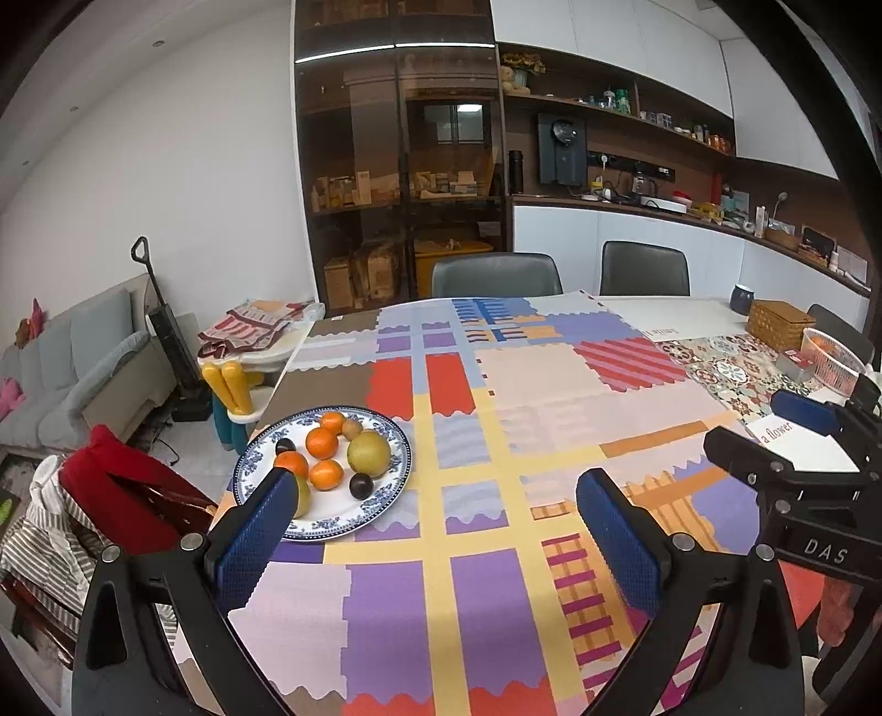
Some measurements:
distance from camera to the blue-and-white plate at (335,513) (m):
0.311
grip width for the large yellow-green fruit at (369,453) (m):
0.046
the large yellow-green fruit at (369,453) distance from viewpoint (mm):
341
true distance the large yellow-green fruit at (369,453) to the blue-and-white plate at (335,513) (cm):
7.3
